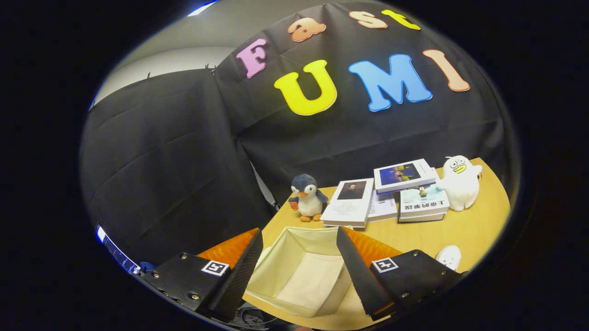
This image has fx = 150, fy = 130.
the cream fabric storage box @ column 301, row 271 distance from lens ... 38 cm
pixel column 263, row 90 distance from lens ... 82 cm
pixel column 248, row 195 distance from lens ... 107 cm
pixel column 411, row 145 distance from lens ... 62 cm
